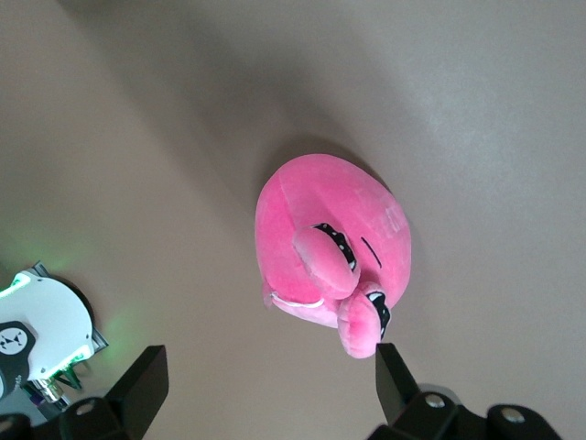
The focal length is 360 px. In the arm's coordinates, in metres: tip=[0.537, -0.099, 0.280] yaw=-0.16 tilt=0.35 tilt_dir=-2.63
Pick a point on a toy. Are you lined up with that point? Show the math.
Toy: pixel (330, 248)
Where the gripper would land: (313, 267)
Error right in the picture: about 0.009 m
Error up in the picture: about 0.009 m
Picture right, in the arm's axes = (cos(yaw), sin(yaw)) = (cos(-0.16), sin(-0.16)) = (0.987, -0.159)
Picture up, in the arm's axes = (-sin(yaw), cos(yaw)) = (0.159, 0.987)
Move = error right * picture right + error up * picture up = 0.009 * (0.987, -0.159) + 0.009 * (0.159, 0.987) = (0.010, 0.007) m
Target = tip + move = (0.537, -0.099) + (0.010, 0.007) = (0.547, -0.092) m
Length of the move = sqrt(0.010^2 + 0.007^2) = 0.012 m
Lined up (within 0.02 m)? 0.012 < 0.02, so yes
